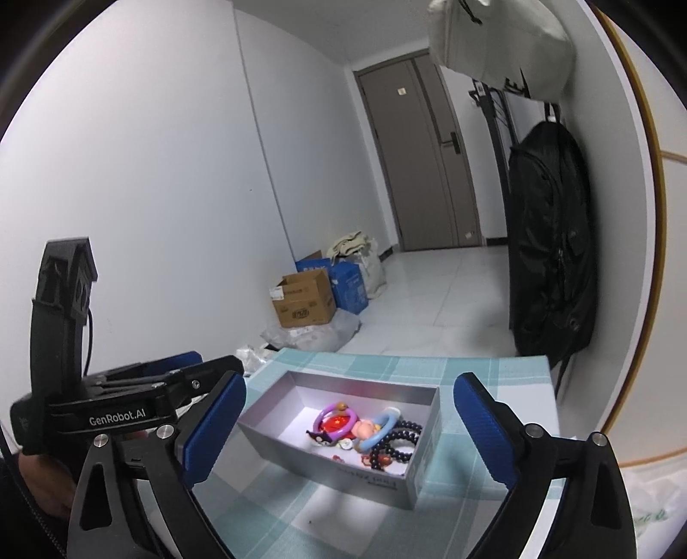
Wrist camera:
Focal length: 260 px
What is the depth value of the grey open box near (279,443)? (in m) Reply in plain English.
=> Seen from the camera, the grey open box near (279,443) lies at a depth of 0.20 meters.
From where this photo was taken, how far away is the point at (360,146)? (in m) Reply in plain English.
=> As far as I can tell, the point at (360,146) is 2.15 meters from the camera.
The point at (231,133): less than 0.5 meters from camera?
=> No
At what distance from the camera does the point at (222,414) appear? (in m) Reply in plain English.
=> Relative to the camera, the point at (222,414) sits at a depth of 0.08 meters.
Which is nearer to us in this shot, the point at (302,200) or the point at (378,157)? Reply in plain English.
=> Between the point at (302,200) and the point at (378,157), the one closer to the camera is the point at (302,200).
Taking depth into account, what's the distance between the point at (322,152) and the grey open box near (279,443)? (in m) Reply in plain English.
=> Straight-line distance, the point at (322,152) to the grey open box near (279,443): 1.91 meters.
For this image, is the point at (322,152) less than 0.73 meters away from the camera?
=> No
Compute the depth of the point at (253,89) in camera coordinates. (in m) Reply in plain English.
=> As far as I can tell, the point at (253,89) is 1.10 meters from the camera.
